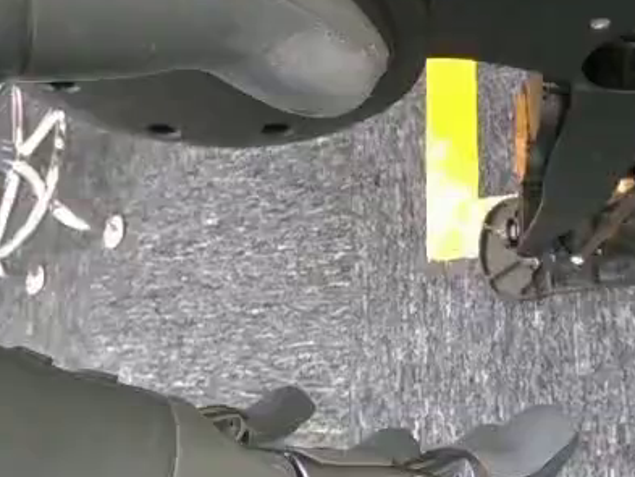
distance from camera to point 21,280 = 125.9 centimetres
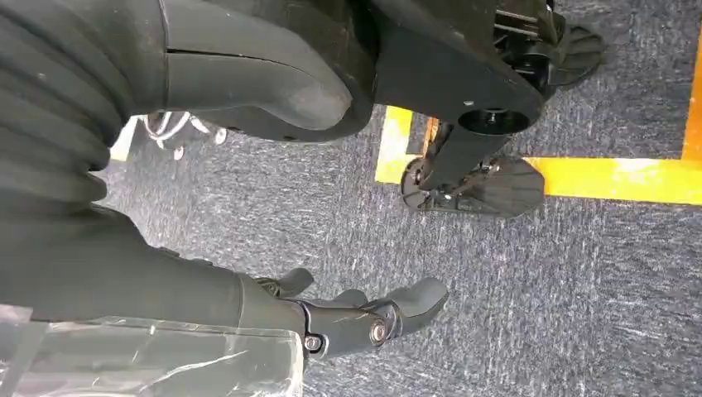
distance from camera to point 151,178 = 126.8 centimetres
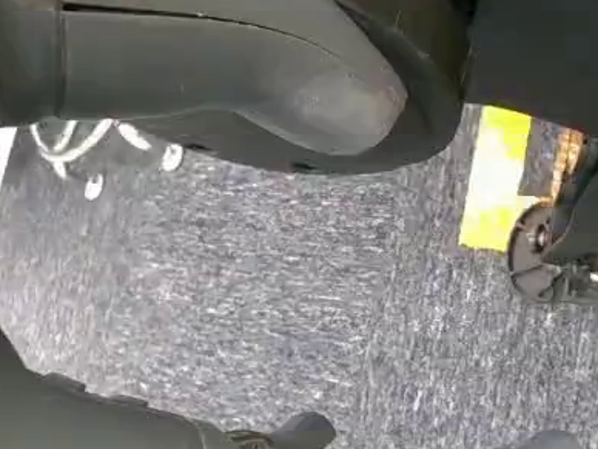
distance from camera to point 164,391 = 104.7 centimetres
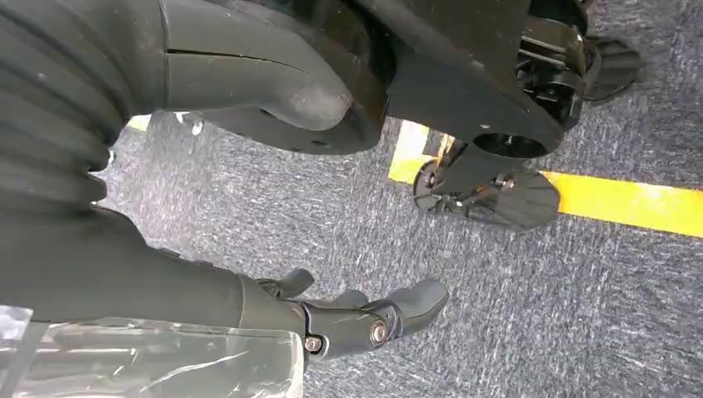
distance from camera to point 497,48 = 16.8 centimetres
